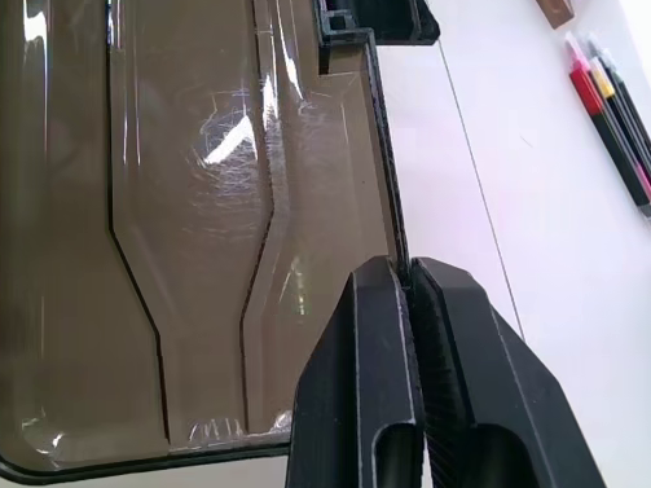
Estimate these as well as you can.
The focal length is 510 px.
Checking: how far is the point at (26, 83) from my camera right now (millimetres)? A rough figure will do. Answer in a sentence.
The estimated depth of the point at (26, 83) from the camera is 125 millimeters.
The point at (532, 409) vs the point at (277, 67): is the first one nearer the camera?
Yes.
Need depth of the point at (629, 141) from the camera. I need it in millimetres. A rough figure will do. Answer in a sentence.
The camera is separated from the point at (629, 141) by 423 millimeters.
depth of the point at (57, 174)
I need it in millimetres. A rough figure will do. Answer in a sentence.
As far as I can tell, the point at (57, 174) is 120 millimeters from the camera.
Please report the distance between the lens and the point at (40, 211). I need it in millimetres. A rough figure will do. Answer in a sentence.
As far as I can tell, the point at (40, 211) is 117 millimeters from the camera.
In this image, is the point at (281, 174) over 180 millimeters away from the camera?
No.
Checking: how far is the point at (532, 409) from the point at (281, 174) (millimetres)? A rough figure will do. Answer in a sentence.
The vector from the point at (532, 409) to the point at (281, 174) has a length of 85 millimeters.
